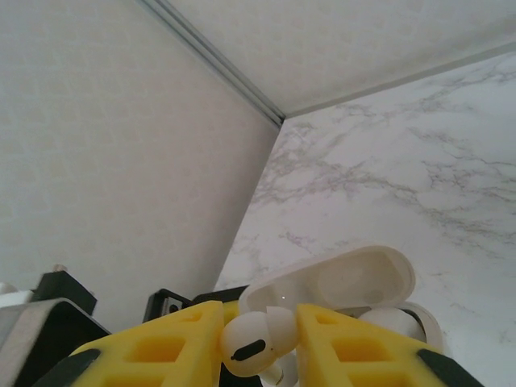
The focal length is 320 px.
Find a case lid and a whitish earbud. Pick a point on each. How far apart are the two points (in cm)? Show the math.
Case lid: at (369, 276), depth ≈ 9.8 cm
Whitish earbud: at (256, 338), depth ≈ 8.4 cm
Gap across the image ≈ 3.7 cm
Depth gap = 9.8 - 8.4 = 1.4 cm
Distance = √(gap across the image² + depth gap²) = √(3.7² + 1.4²) = 4.0 cm
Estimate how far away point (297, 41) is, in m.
0.653
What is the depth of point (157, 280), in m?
0.684
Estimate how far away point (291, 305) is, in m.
0.111
